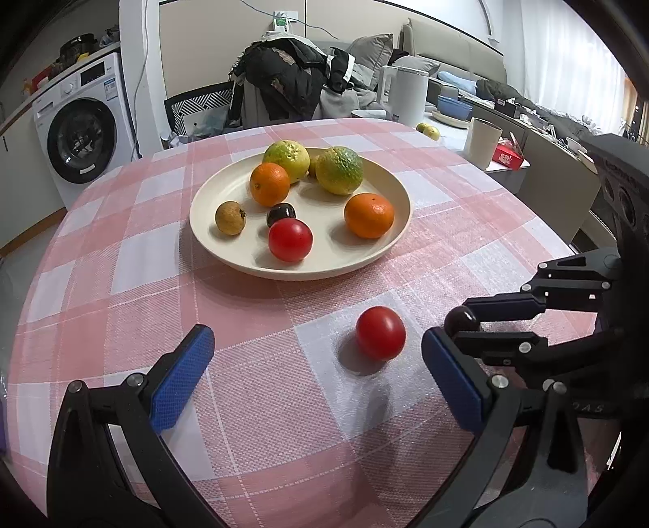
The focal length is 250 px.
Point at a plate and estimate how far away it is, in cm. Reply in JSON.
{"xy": [339, 252], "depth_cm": 19.4}
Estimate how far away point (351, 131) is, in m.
0.420
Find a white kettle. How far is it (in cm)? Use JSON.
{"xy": [404, 107], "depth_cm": 73.2}
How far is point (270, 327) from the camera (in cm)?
15.2
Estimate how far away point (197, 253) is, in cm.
19.7
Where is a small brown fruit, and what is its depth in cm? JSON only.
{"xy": [231, 217], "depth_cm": 19.0}
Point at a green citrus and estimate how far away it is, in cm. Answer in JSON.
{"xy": [339, 171], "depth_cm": 22.2}
